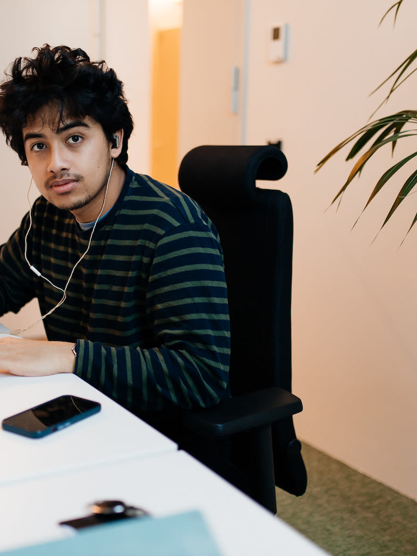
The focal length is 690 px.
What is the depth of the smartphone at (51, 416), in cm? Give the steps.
Opposite edges: (12, 432), (91, 400)
Actual size across the view ≈ 11.6 cm
Size in pixels = √((91 − 12)² + (432 − 400)²) = 85 px
Distance from the camera = focal length × actual size / size in pixels = 690 × 11.6 / 85 = 94.2 cm
